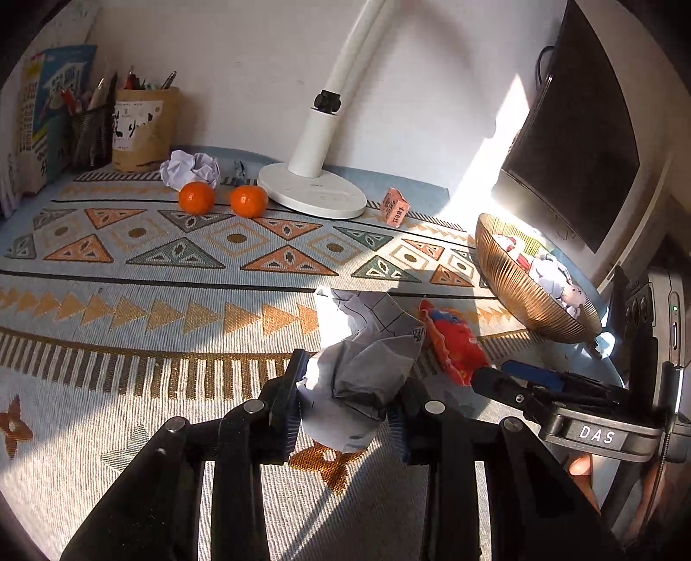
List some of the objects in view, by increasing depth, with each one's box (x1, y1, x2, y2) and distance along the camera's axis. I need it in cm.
- red snack wrapper: [419, 299, 489, 385], 18.9 cm
- gold bowl: [475, 214, 602, 344], 25.1 cm
- white desk lamp: [257, 0, 395, 219], 33.3 cm
- red snack wrapper: [381, 188, 410, 227], 35.1 cm

